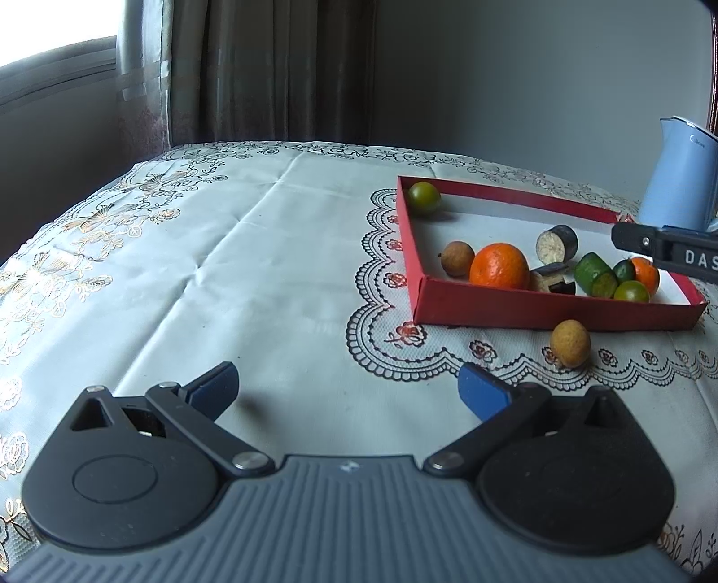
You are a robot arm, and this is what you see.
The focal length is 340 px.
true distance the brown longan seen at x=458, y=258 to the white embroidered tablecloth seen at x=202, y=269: 18.8 centimeters
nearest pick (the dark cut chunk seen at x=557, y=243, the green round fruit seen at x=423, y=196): the dark cut chunk
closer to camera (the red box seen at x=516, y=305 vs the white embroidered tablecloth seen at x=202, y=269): the red box
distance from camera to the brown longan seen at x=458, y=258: 23.1 centimeters
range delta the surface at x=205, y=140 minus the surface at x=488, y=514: 60.2 centimeters
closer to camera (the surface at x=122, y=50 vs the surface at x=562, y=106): the surface at x=122, y=50
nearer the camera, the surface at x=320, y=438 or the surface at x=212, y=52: the surface at x=320, y=438
